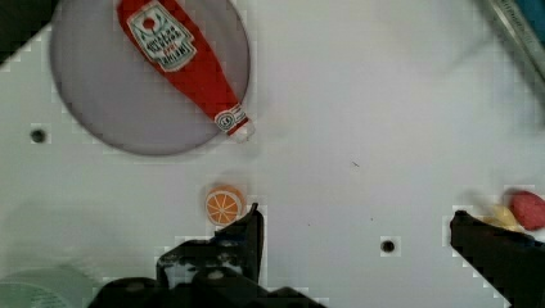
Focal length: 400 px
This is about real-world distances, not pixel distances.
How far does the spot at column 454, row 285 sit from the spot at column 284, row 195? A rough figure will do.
Close to 233mm.
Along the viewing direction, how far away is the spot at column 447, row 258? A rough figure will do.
About 493mm from the camera.
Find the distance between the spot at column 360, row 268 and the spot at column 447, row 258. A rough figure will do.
108mm
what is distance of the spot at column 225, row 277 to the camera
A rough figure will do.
Maybe 100mm.
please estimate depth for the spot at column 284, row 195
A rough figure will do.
It's 510mm away.
